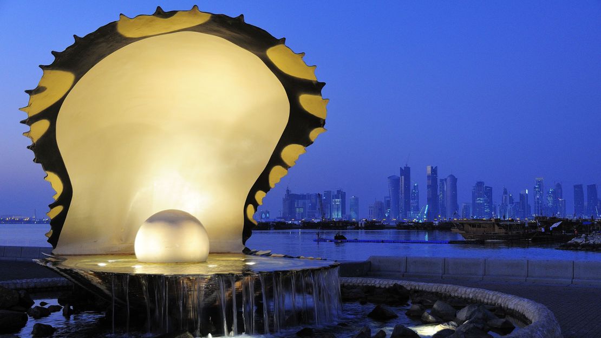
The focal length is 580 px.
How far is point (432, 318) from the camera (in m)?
9.914
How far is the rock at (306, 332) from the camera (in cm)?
864.1
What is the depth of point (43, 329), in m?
8.844
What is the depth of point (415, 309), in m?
10.492
